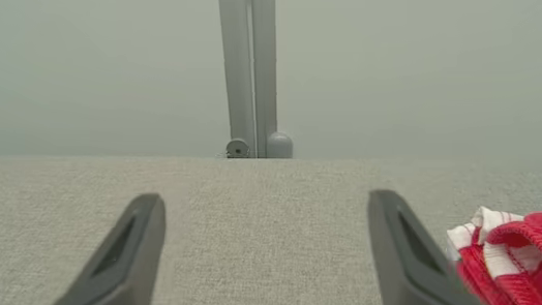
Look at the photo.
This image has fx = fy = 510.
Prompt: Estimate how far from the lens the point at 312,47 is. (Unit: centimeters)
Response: roughly 71.6 cm

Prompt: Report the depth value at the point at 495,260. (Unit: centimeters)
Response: roughly 25.8 cm

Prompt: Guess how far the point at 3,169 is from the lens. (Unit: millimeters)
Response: roughly 451 mm

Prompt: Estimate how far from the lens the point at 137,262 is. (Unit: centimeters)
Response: roughly 8.8 cm

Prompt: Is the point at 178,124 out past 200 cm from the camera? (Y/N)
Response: N

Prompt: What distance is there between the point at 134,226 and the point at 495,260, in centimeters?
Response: roughly 21.7 cm

